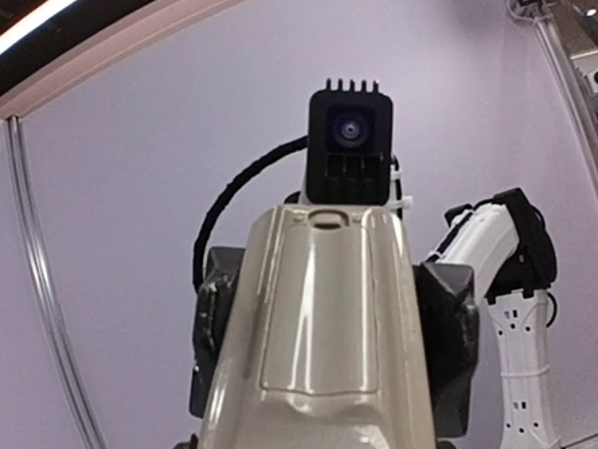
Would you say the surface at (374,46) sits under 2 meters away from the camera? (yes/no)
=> yes
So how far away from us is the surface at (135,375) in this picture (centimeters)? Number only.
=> 80.1
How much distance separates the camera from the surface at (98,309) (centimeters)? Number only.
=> 82.3
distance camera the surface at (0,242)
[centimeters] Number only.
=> 77.4
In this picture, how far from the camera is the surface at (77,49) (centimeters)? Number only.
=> 250.3
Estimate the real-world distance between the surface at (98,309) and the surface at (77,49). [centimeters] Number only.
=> 232.6
